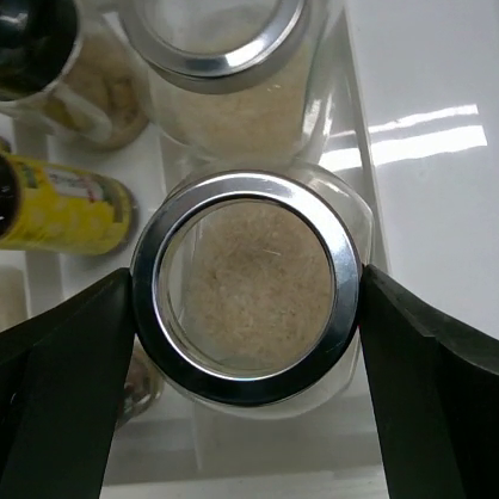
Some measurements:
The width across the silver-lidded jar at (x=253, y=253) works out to 6cm.
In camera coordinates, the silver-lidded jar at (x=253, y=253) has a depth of 15cm.
